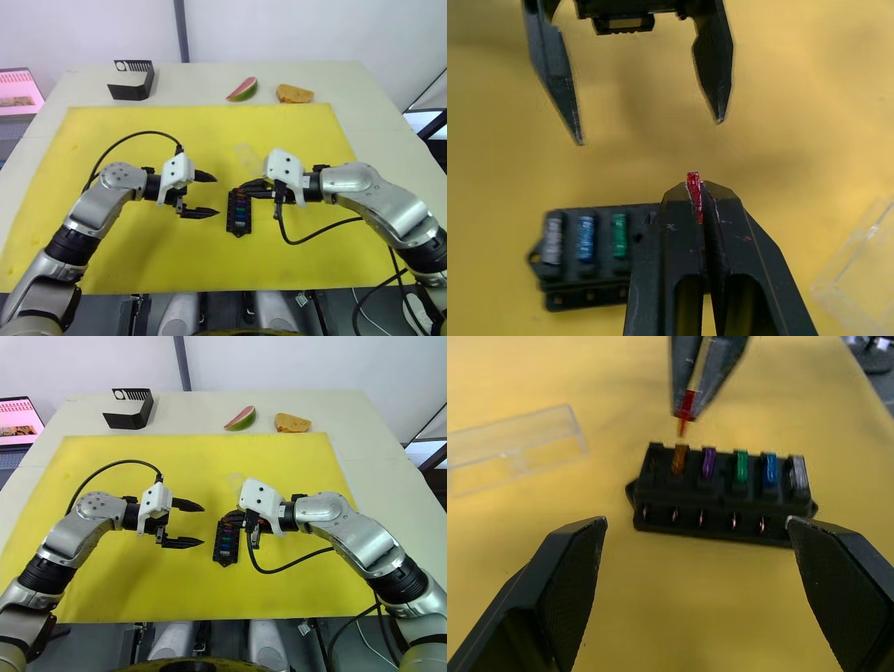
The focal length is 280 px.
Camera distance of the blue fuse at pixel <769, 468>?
roughly 0.147 m
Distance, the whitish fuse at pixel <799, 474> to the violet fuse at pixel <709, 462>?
roughly 0.048 m
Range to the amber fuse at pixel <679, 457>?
roughly 0.148 m
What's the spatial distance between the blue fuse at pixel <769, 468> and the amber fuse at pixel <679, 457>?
roughly 0.048 m
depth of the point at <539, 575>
roughly 0.062 m
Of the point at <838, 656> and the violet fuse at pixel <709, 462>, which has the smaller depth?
the point at <838, 656>
